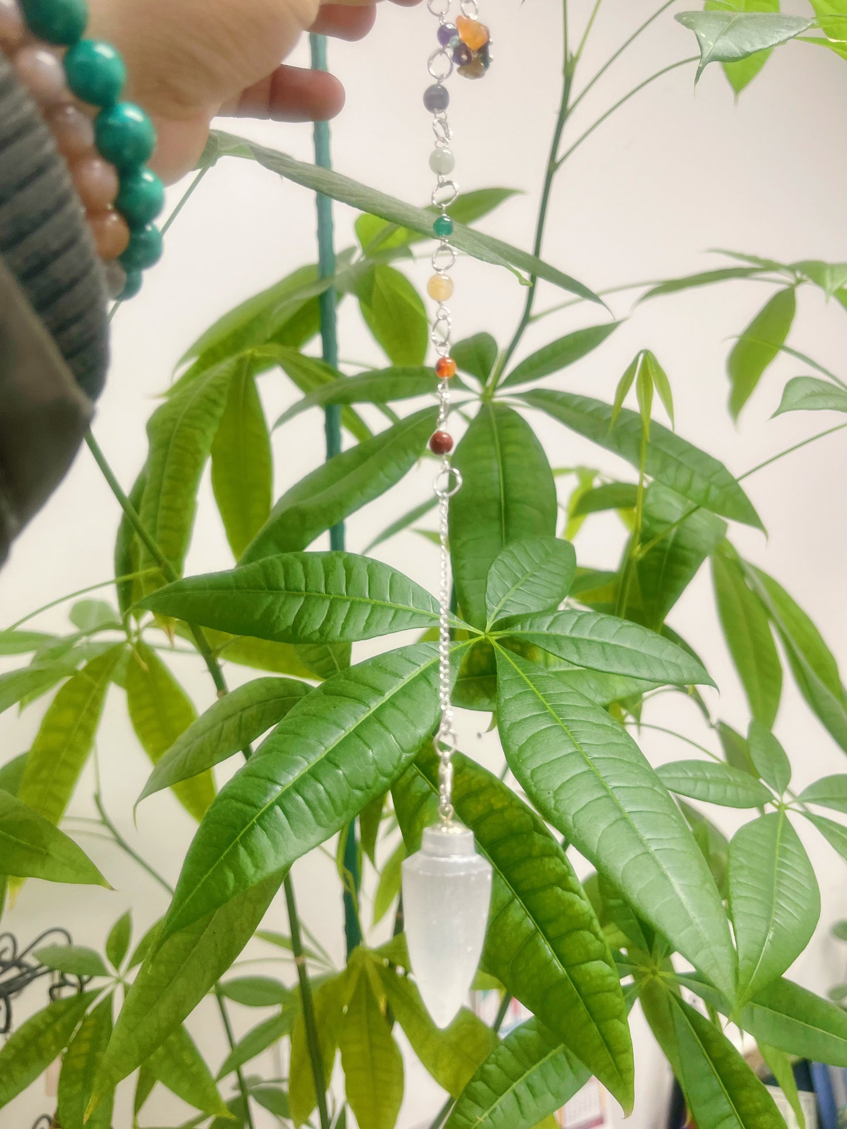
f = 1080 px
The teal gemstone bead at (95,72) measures 0.012 m across.
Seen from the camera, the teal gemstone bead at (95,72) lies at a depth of 0.209 m.
